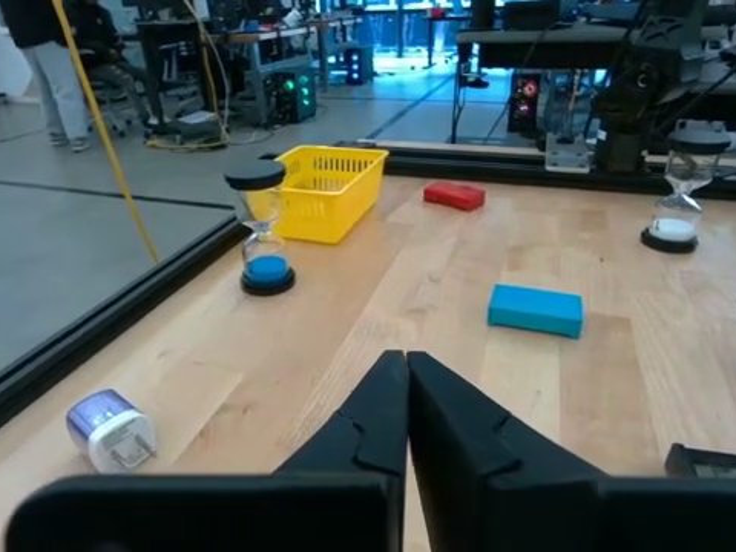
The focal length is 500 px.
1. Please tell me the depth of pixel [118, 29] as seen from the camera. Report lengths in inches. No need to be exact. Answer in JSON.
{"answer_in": 153}
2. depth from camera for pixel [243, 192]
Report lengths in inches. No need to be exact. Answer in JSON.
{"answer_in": 14}
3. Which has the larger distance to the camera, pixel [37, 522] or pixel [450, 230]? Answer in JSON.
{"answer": "pixel [450, 230]"}
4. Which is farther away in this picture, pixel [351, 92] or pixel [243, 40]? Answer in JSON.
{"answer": "pixel [351, 92]"}
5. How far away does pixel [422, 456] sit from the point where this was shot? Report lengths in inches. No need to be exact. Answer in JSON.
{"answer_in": 3}
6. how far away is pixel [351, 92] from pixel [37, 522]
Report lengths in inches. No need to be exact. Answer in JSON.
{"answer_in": 212}
